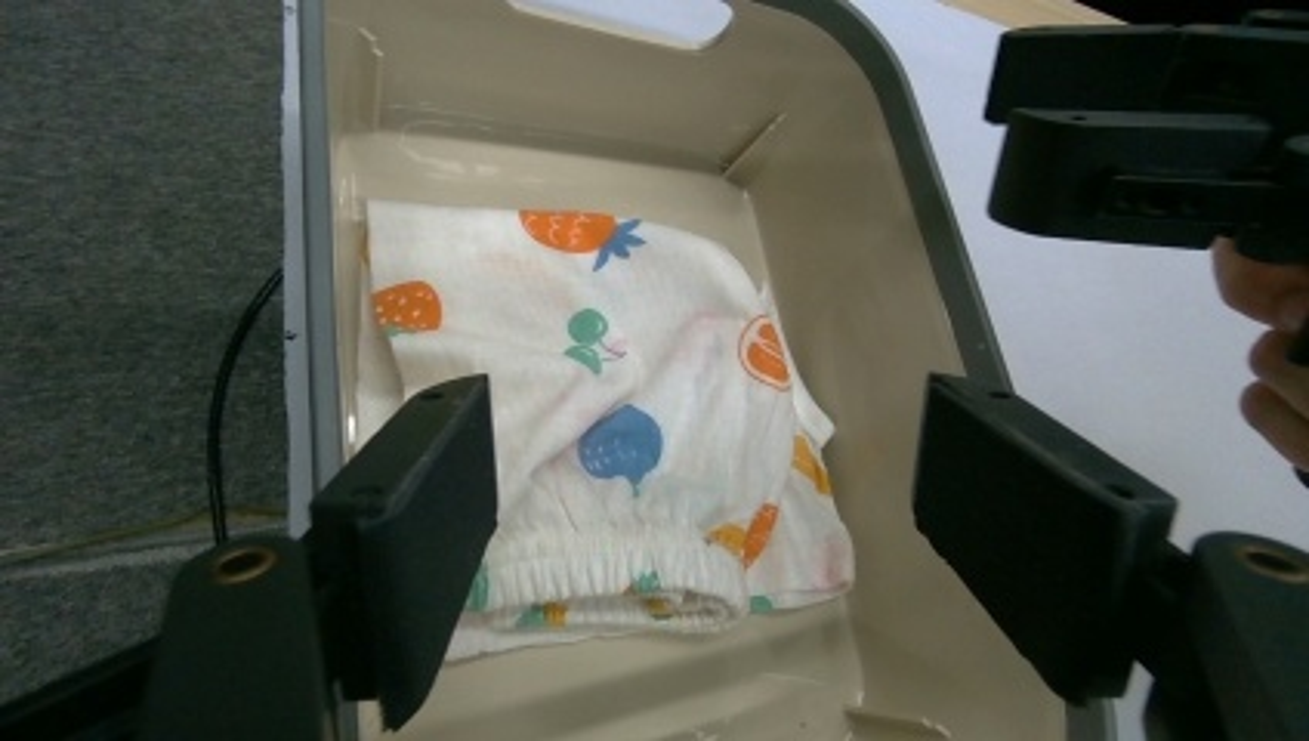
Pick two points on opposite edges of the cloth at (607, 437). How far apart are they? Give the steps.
Physical span ~ 14.2 cm
Edge pixels: (584, 214), (627, 631)
Span in the image = sqrt((627 - 584)**2 + (631 - 214)**2) = 419 px
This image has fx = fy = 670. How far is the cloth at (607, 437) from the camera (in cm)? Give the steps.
Depth = focal length * physical span / span in the image = 670 * 14.2 / 419 = 22.7 cm
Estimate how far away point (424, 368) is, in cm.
20.0
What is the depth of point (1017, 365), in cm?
36.7
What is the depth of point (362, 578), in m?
0.065
